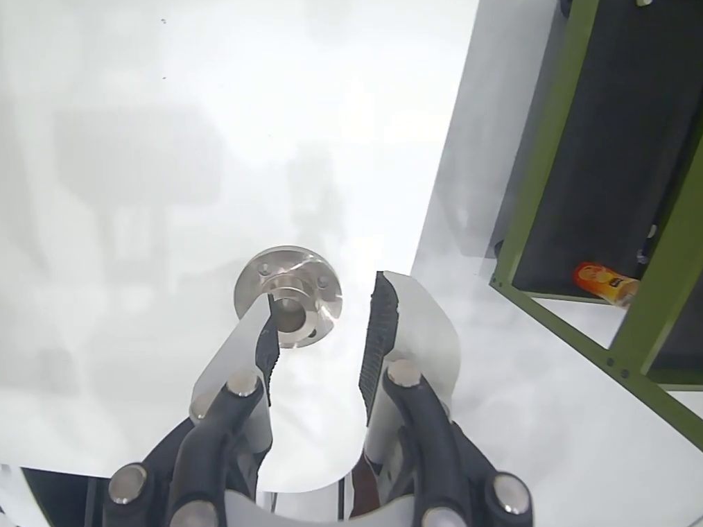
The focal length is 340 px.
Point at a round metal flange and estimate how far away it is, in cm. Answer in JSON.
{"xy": [302, 275], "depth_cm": 16.4}
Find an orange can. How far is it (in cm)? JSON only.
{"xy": [606, 281], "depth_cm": 63.8}
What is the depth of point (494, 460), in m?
1.119
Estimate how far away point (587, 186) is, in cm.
62.5
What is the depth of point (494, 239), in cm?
79.7
